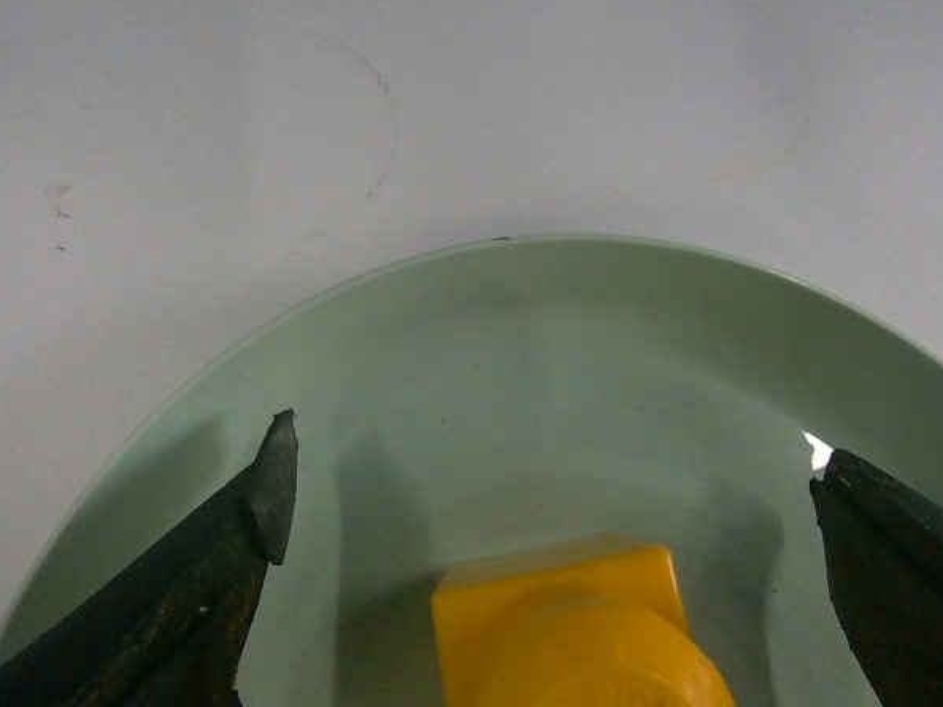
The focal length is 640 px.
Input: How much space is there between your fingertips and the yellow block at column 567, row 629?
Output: It measures 2.7 cm.
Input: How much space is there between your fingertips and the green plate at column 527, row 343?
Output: It measures 2.9 cm.
